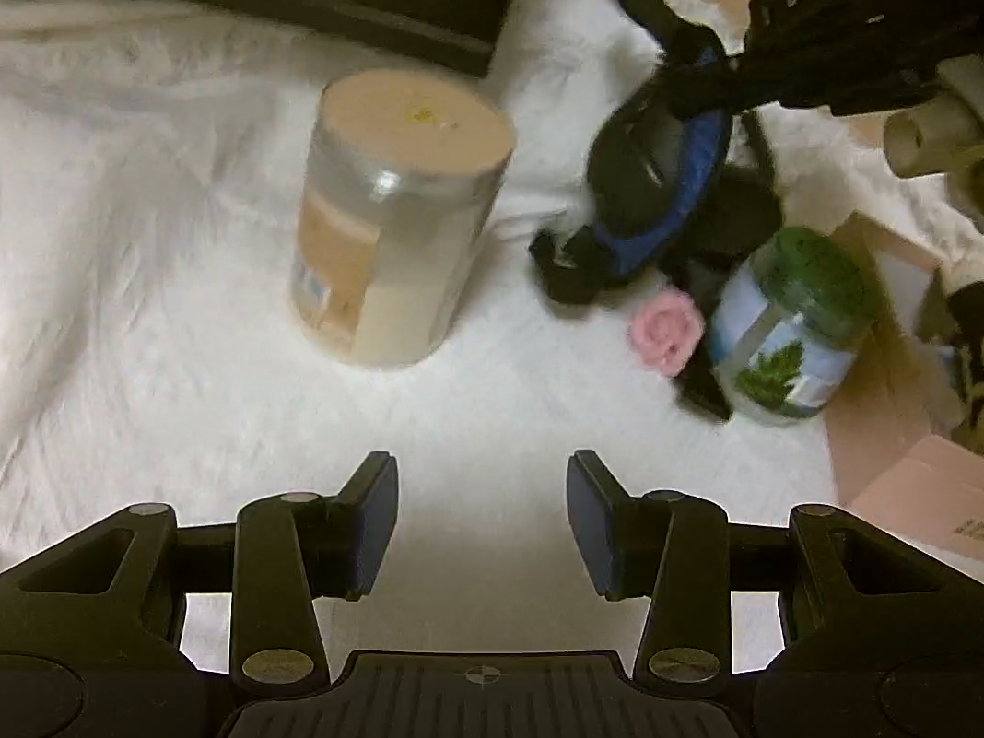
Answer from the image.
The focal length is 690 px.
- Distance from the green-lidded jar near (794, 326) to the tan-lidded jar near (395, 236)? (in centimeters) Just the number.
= 17.9
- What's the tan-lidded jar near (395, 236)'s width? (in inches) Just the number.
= 2.7
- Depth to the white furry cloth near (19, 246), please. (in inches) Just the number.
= 8.6
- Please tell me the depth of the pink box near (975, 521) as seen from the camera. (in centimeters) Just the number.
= 27.9
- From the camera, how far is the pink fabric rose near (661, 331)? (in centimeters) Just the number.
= 32.2
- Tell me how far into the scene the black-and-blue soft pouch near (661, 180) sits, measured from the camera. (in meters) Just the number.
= 0.279
